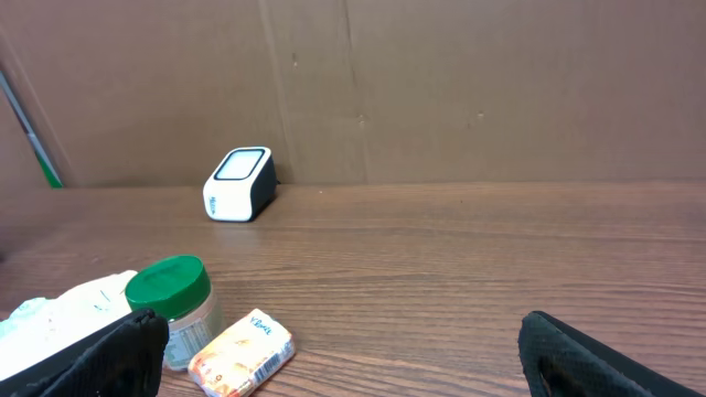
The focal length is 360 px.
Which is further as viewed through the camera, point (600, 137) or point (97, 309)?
point (600, 137)

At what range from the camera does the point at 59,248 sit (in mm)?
583

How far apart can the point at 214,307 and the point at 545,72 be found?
1.726 ft

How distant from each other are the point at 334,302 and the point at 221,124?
47.2 centimetres

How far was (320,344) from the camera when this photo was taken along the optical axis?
0.331 meters

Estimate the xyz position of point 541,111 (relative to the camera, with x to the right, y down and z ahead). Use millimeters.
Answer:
(288, -128, 535)

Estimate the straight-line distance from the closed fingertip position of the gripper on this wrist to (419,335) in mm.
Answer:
257

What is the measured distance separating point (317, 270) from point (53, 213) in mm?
653

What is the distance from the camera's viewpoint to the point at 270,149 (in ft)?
2.271

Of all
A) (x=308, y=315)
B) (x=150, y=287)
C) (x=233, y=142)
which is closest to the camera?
(x=150, y=287)

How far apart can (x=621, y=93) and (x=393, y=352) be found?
481 mm

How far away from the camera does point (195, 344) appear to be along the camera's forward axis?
31.0 cm

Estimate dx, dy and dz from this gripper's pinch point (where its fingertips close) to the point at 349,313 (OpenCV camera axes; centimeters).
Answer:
(0.0, 8.4, 26.8)

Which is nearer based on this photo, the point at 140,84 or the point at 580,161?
the point at 580,161

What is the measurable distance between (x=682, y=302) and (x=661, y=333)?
5.2 cm

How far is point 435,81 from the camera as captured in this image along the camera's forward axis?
557 mm

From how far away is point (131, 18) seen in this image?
2.151 ft

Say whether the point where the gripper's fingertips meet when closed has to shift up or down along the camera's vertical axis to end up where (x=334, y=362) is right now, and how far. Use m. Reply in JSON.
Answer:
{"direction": "down", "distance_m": 0.109}

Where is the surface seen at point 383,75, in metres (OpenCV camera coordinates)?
(0.054, -0.195, 0.574)

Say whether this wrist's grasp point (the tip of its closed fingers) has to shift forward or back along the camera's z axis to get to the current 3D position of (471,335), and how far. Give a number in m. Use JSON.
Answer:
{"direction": "forward", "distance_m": 0.222}

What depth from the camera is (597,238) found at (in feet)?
1.387

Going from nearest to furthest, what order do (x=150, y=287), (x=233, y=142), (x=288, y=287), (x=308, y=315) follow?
1. (x=150, y=287)
2. (x=308, y=315)
3. (x=288, y=287)
4. (x=233, y=142)

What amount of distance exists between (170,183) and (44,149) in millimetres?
380

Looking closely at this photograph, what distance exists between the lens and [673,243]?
15.62 inches

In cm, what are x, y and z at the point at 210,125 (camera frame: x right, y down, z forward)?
(-27.7, -14.3, 70.9)

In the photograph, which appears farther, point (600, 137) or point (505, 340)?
point (600, 137)

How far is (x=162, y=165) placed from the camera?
0.794m
